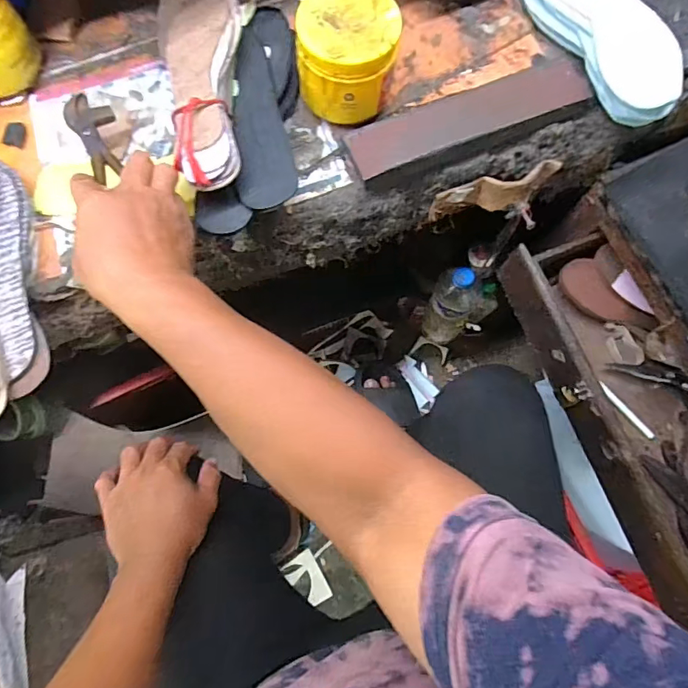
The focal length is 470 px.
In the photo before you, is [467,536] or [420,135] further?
[420,135]

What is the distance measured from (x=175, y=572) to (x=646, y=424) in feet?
1.964

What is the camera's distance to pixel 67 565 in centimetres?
76.4

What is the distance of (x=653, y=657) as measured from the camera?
0.182 metres

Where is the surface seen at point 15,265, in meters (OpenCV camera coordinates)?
(-0.316, -0.075, 0.445)

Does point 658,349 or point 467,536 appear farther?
point 658,349

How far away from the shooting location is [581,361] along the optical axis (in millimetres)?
579

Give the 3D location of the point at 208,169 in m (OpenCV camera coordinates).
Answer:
(-0.118, -0.152, 0.405)

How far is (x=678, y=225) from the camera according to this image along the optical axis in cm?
52.3

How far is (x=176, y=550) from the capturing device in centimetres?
45.9

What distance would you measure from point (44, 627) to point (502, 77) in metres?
0.900

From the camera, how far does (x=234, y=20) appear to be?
458 mm

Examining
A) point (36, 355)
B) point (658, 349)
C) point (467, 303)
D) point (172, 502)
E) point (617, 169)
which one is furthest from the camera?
point (467, 303)

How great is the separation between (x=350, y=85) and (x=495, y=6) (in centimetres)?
23.3

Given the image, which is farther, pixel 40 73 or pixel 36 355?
pixel 40 73

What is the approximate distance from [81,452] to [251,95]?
0.607 metres

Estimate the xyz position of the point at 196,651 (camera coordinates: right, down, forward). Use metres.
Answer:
(-0.141, 0.293, 0.456)

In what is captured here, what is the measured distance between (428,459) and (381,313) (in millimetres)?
781

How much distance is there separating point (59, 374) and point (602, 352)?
31.23 inches

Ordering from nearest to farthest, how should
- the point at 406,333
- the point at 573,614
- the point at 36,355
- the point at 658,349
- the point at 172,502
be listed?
the point at 573,614 → the point at 36,355 → the point at 172,502 → the point at 658,349 → the point at 406,333

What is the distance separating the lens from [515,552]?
22.9 centimetres

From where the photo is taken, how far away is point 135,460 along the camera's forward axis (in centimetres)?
52.8

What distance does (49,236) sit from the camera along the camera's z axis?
0.474 m
